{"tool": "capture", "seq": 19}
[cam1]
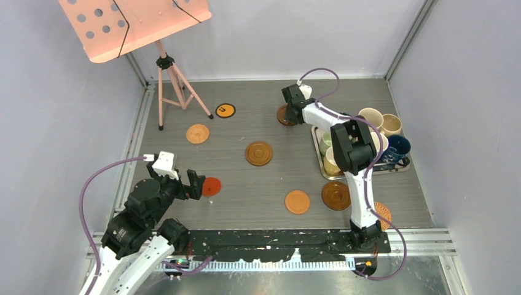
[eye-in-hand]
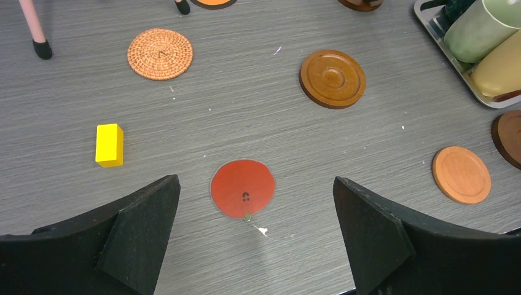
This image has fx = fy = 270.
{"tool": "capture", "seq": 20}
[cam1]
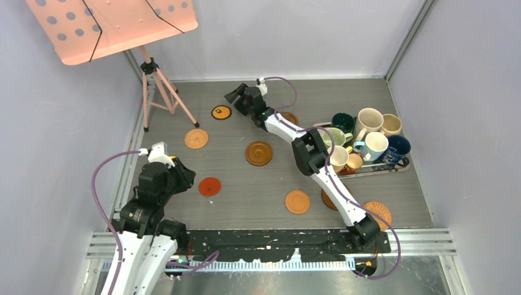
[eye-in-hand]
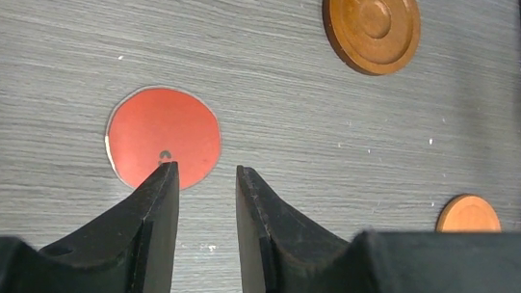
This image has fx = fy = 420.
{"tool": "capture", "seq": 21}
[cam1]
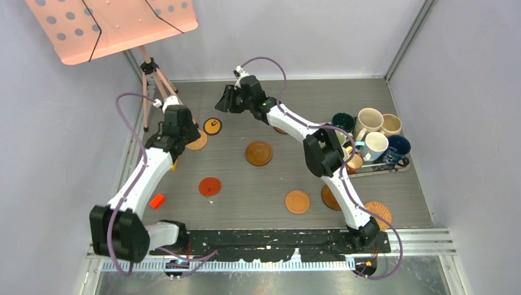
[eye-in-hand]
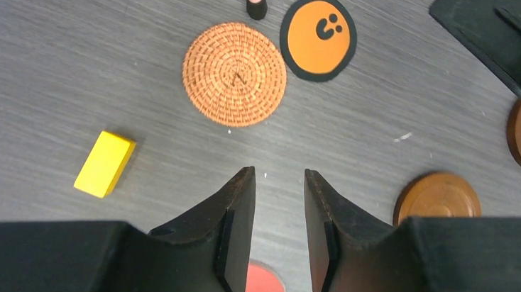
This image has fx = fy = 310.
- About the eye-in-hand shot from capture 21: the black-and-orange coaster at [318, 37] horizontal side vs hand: right
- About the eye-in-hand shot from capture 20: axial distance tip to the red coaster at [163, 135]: 10.8 centimetres
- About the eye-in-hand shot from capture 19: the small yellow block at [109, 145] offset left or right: 18.7 centimetres to the left
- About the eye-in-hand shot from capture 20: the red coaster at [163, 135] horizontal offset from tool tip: 3.3 centimetres to the left
